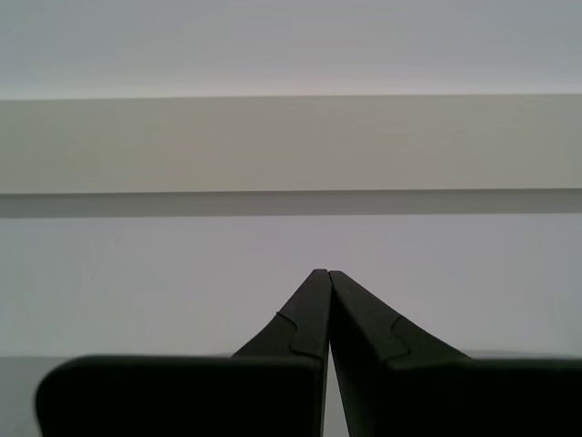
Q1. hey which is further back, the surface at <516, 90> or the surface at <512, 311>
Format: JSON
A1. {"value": "surface at <512, 311>"}

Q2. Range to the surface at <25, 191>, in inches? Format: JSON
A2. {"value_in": 18.5}

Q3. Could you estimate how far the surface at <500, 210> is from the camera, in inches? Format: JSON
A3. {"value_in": 18.9}

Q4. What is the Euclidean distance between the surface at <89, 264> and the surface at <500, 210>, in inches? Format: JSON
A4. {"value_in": 23.6}

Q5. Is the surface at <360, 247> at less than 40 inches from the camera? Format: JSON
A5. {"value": true}

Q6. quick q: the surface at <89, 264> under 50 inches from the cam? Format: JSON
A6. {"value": true}

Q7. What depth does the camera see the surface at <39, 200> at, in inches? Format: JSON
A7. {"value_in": 19.9}

